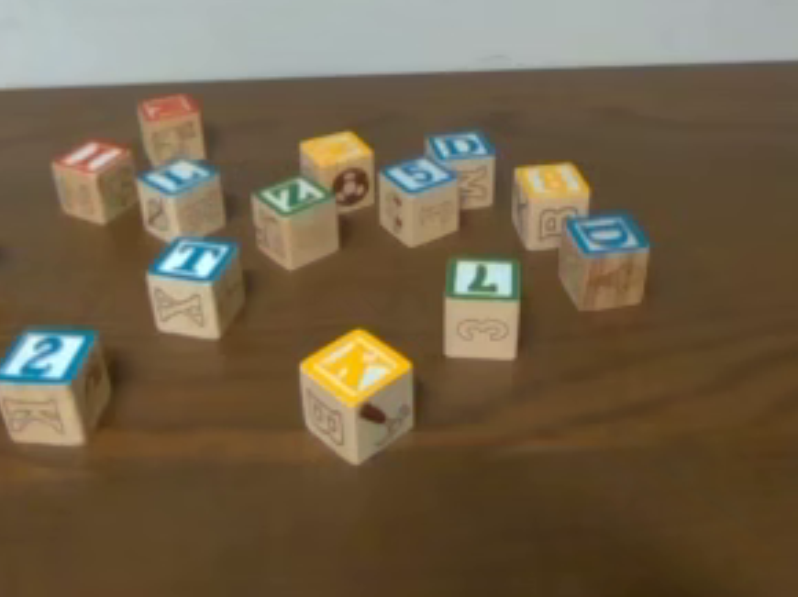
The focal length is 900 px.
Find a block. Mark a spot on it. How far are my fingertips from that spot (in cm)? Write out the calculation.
Where the fingertips would meet: at (413, 538), depth ≈ 9.5 cm
Block: at (353, 375), depth ≈ 31.3 cm
Ahead = object depth - fingertip depth = 31.3 - 9.5 = 21.8 cm
Right of the fingertips ≈ -2.1 cm
Down from the fingertips ≈ 2.3 cm
Total distance = √(ahead² + right² + down²) = √(21.8² + (-2.1)² + 2.3²) = 22.0 cm
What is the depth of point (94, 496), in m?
0.308
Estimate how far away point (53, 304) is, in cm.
40.0
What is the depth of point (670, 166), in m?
0.505
